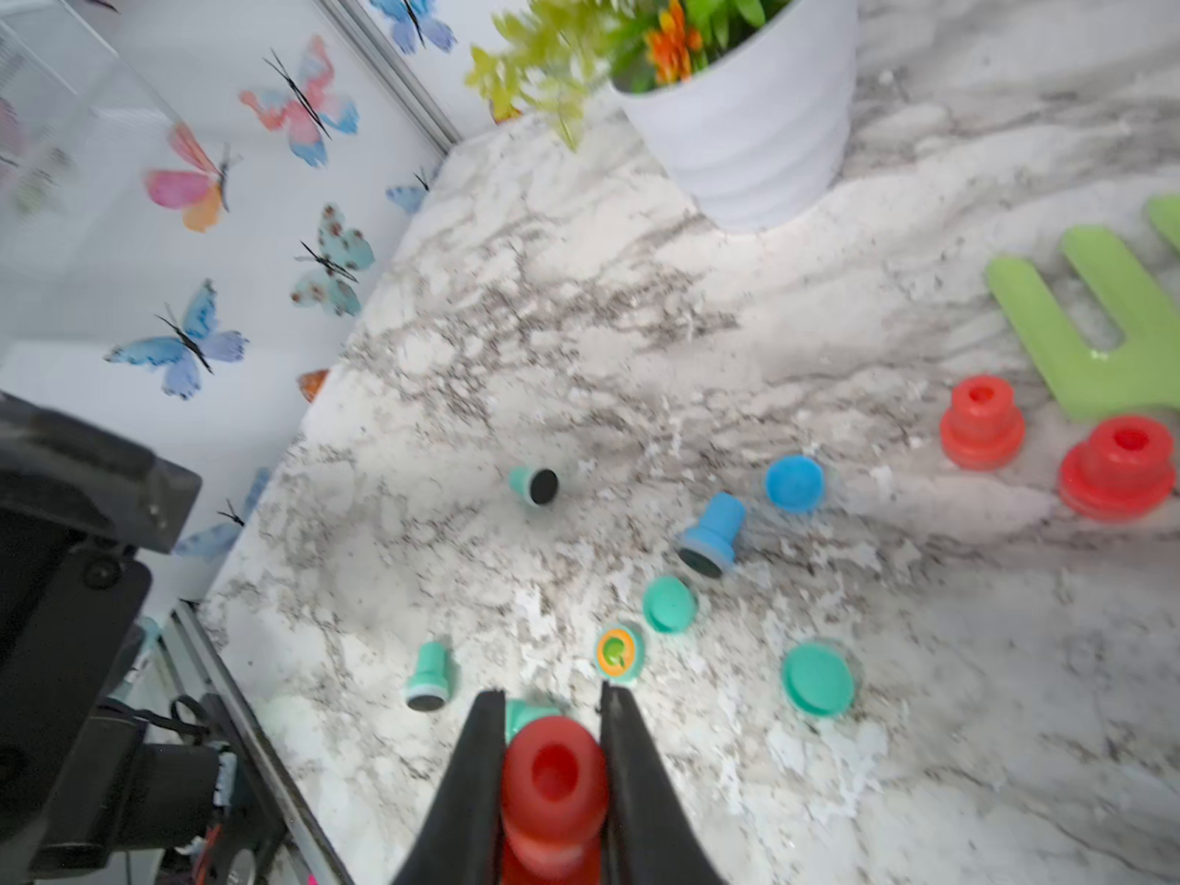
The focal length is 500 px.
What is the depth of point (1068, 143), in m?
0.24
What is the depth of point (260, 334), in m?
0.67
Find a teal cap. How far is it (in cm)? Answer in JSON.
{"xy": [671, 606], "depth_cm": 25.1}
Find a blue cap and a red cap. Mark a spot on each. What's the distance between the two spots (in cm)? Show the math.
Blue cap: at (794, 484), depth ≈ 24.2 cm
Red cap: at (1119, 474), depth ≈ 16.1 cm
Offset in the image plane ≈ 6.5 cm
Depth offset = 24.2 - 16.1 = 8.1 cm
Straight-line distance = √(offset in the image plane² + depth offset²) = √(6.5² + 8.1²) = 10.4 cm
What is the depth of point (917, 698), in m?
0.19
